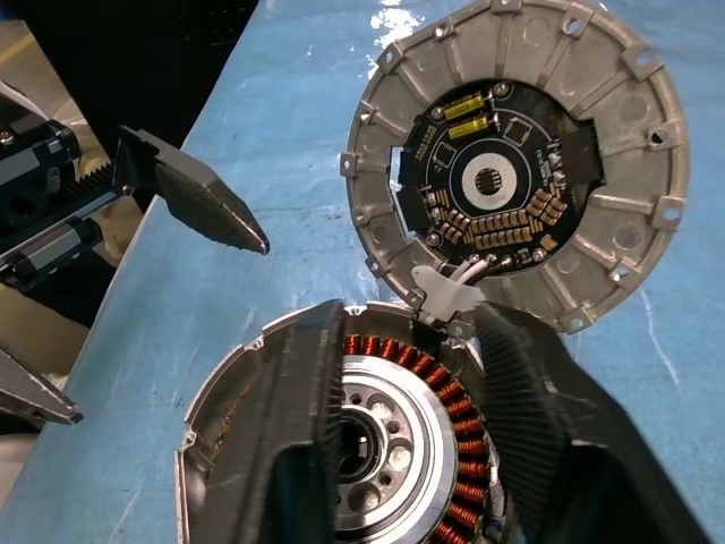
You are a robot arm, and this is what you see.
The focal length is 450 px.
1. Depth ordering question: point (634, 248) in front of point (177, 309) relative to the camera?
Yes
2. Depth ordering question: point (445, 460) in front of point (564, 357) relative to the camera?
No
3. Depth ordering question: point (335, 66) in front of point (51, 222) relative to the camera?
No
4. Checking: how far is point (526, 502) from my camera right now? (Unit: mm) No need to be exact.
Approx. 69mm
